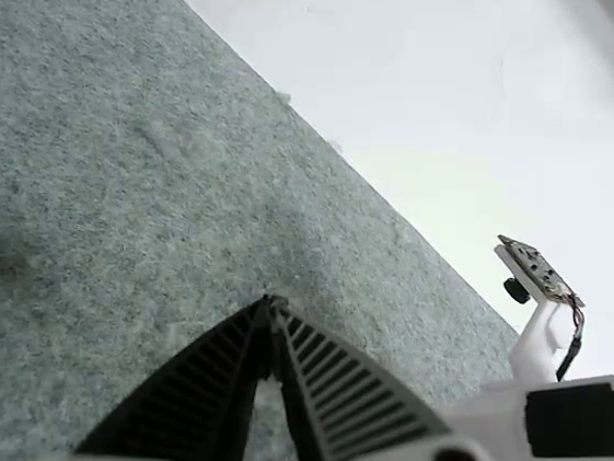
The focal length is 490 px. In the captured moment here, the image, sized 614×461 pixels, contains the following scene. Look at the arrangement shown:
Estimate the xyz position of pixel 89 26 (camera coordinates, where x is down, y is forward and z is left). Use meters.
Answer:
(-0.121, 0.297, 0.130)

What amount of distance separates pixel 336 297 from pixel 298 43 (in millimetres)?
216

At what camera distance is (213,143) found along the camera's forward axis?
0.32m

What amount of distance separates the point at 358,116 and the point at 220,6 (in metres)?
0.14

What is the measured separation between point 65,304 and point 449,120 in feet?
1.10

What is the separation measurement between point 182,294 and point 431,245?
0.31m

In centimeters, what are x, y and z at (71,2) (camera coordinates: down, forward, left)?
(-13.6, 29.7, 14.1)

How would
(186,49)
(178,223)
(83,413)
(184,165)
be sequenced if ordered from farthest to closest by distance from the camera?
(186,49), (184,165), (178,223), (83,413)

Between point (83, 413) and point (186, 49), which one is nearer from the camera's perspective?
point (83, 413)

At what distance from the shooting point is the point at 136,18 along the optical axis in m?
0.34

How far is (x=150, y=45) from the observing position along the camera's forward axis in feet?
1.09

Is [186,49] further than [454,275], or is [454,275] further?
[454,275]

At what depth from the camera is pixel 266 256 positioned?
11.58 inches

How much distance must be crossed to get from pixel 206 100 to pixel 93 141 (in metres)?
0.11

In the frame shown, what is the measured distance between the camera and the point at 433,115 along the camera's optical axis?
419 mm

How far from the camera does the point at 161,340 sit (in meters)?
0.21

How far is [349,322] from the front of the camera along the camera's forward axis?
0.32 meters

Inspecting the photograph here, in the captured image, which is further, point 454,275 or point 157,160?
point 454,275

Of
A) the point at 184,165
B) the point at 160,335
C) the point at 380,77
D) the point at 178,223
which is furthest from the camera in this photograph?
the point at 380,77

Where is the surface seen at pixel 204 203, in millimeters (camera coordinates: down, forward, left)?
(-16, 281, 59)

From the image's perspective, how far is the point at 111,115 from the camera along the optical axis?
0.27m

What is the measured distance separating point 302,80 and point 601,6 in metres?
0.22

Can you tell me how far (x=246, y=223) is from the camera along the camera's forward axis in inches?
11.74
